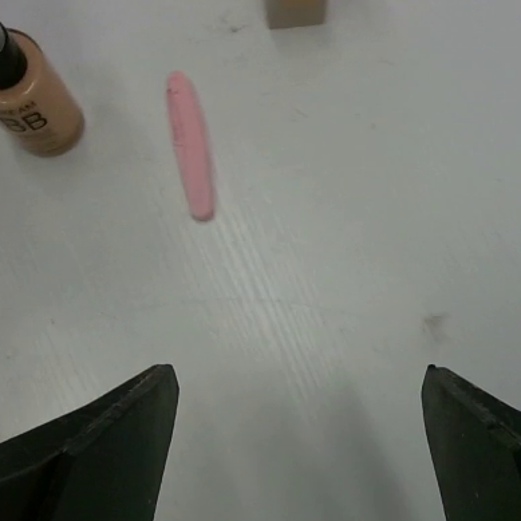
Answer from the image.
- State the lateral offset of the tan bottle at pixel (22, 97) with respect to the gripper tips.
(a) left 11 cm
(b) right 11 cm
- (a) left 11 cm
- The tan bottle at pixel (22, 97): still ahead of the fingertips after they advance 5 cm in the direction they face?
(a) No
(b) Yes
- (b) Yes
